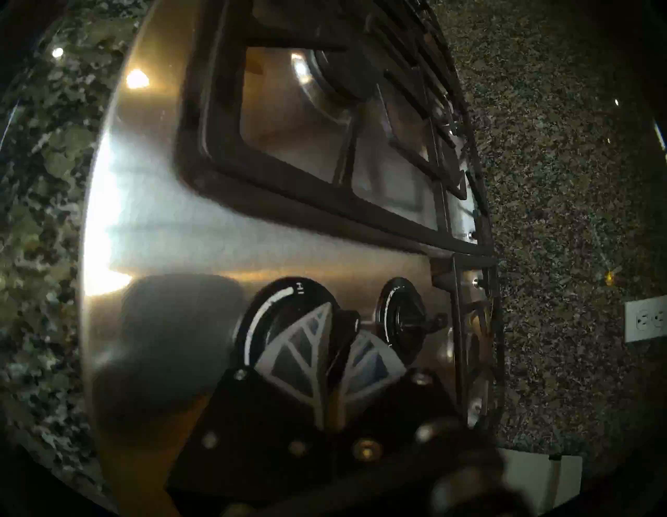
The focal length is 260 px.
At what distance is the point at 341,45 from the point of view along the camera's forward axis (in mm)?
153

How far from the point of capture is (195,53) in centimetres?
9.9

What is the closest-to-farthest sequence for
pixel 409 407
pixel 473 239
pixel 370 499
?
pixel 370 499
pixel 409 407
pixel 473 239

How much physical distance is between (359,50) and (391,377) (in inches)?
9.08

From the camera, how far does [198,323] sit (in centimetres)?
9.0

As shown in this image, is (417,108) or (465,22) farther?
(465,22)

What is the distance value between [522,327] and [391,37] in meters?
0.504

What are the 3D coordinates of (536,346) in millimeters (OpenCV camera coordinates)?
(378, 165, 404)

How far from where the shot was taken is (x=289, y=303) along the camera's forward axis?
4.54 inches

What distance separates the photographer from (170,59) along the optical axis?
91mm

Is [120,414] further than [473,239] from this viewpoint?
No

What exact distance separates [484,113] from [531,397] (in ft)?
1.892

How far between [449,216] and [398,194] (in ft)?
0.185

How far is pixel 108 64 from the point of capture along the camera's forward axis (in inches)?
3.10

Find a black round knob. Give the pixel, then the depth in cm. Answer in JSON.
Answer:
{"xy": [277, 314], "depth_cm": 11.0}

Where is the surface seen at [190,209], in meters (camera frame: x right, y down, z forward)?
(-0.053, -0.018, 0.094)

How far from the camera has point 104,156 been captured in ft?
0.241

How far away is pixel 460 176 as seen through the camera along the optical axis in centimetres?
36.4
